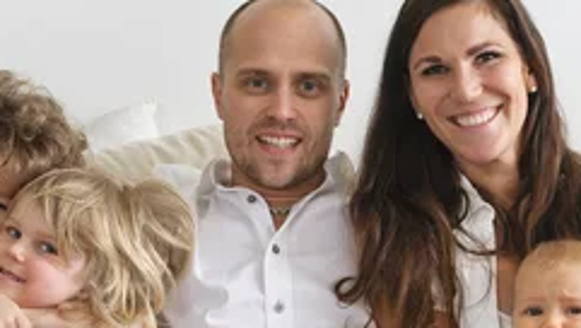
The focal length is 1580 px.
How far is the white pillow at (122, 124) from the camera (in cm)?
277.9
